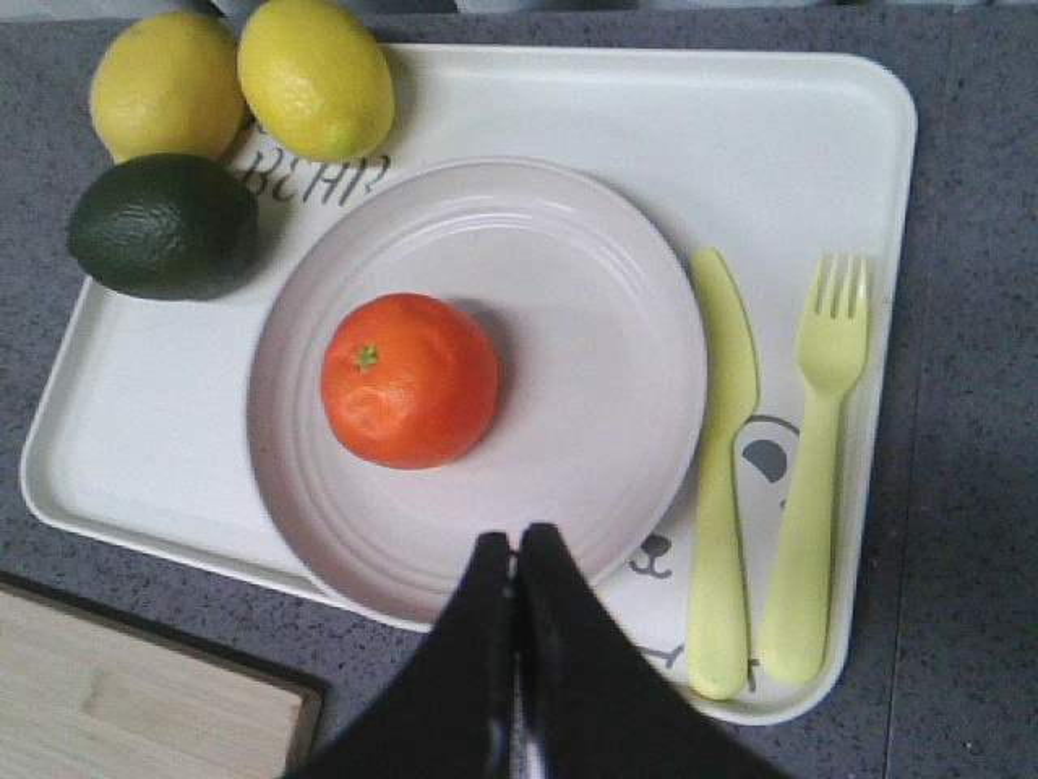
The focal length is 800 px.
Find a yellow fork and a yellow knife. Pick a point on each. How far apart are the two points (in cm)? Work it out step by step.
Yellow fork: pixel (834, 320), depth ≈ 30.8 cm
Yellow knife: pixel (719, 624), depth ≈ 28.9 cm
Difference in the image plane ≈ 12.1 cm
Depth difference = 30.8 - 28.9 = 1.9 cm
Distance = sqrt(difference in the image plane^2 + depth difference^2) = sqrt(12.1^2 + 1.9^2) = 12.2 cm
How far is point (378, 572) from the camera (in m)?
0.323
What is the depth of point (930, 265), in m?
0.315
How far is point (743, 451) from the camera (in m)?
0.308
